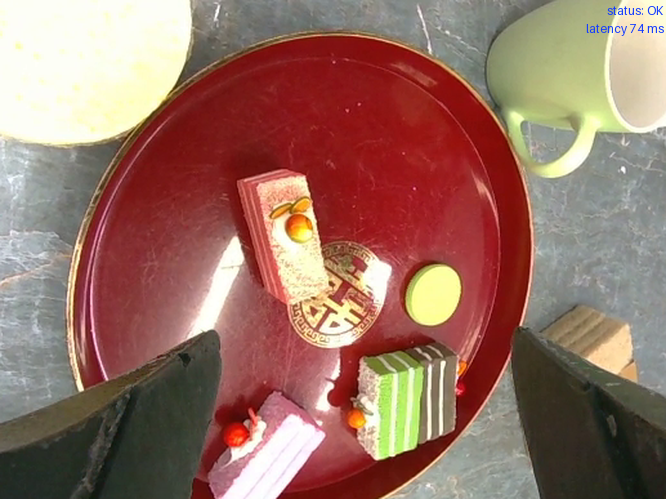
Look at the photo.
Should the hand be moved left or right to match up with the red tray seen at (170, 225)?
left

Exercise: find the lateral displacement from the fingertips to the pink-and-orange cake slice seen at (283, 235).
4.2 cm left

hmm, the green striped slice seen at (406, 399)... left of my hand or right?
right

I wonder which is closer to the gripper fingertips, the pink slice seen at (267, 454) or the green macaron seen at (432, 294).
the pink slice

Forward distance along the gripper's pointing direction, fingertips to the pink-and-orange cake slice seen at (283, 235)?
9.8 cm

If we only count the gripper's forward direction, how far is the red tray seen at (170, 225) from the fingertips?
10.7 cm

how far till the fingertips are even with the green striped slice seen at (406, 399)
7.5 cm

